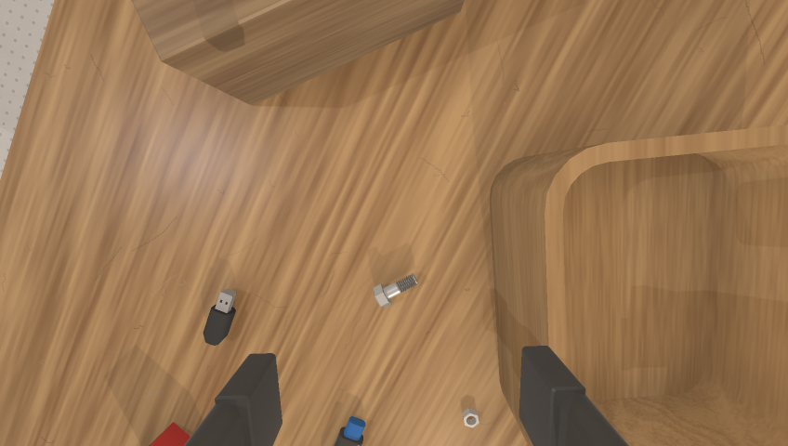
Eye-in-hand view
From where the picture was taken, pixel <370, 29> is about 15.6 centimeters away.
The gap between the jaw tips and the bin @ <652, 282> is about 19.1 centimeters.
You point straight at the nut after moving 5.2 centimeters to the right and 10.6 centimeters down.
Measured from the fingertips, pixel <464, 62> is 17.2 centimeters away.
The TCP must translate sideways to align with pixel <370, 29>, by 1.3 centimeters to the left.
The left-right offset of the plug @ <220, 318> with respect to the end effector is 10.9 centimeters to the left.
